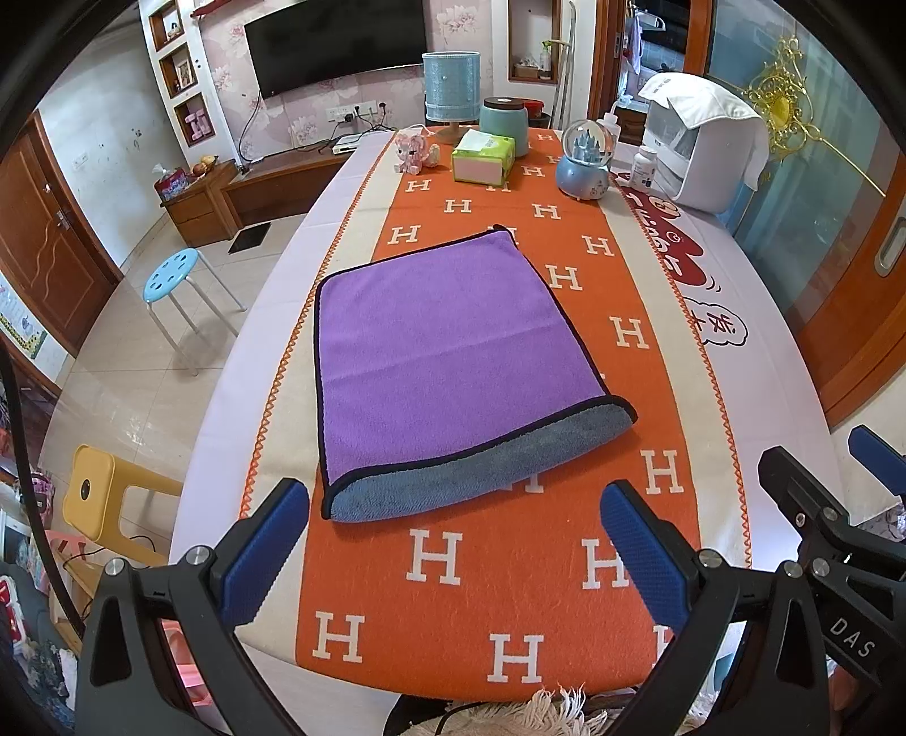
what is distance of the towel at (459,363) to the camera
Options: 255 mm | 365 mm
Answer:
365 mm
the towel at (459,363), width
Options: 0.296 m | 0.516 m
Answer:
0.296 m
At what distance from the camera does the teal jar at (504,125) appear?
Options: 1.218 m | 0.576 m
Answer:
0.576 m
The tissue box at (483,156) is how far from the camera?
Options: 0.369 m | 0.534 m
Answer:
0.534 m
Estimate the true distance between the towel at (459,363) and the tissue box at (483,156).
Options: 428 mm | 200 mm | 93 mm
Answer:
428 mm
